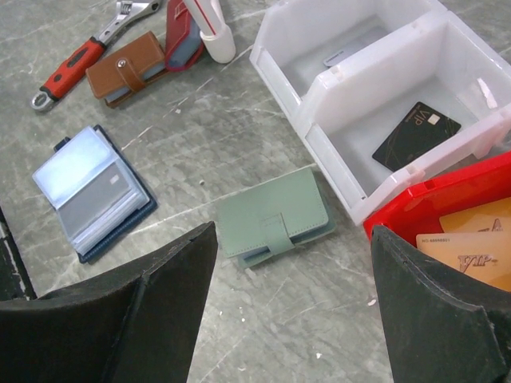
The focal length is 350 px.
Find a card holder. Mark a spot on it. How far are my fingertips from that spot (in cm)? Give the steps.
Where the fingertips would meet: pixel (291, 233), depth ≈ 14.9 cm
Card holder: pixel (130, 68), depth ≈ 44.9 cm
Forward = object depth - fingertip depth = 44.9 - 14.9 = 30.0 cm
Right of the fingertips ≈ -22.2 cm
Down from the fingertips ≈ -17.7 cm
Distance = sqrt(forward^2 + right^2 + down^2) = sqrt(30.0^2 + (-22.2)^2 + (-17.7)^2) = 41.3 cm
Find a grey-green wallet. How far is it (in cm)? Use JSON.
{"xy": [274, 217], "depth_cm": 33.2}
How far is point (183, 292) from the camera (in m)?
0.110
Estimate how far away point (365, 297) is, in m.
0.323
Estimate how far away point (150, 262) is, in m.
0.099
